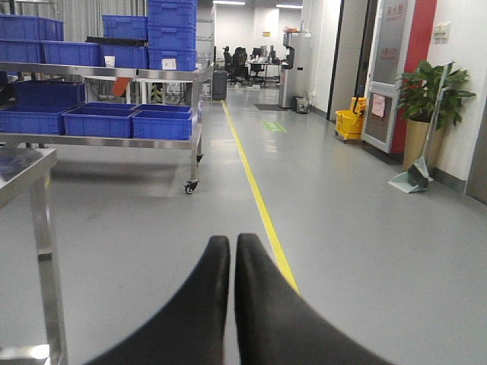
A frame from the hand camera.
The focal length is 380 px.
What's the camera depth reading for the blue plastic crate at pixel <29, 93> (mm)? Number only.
2871
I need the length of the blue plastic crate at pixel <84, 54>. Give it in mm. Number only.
356
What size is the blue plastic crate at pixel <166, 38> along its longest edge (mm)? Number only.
317
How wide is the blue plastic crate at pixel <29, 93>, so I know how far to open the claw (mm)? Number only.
189
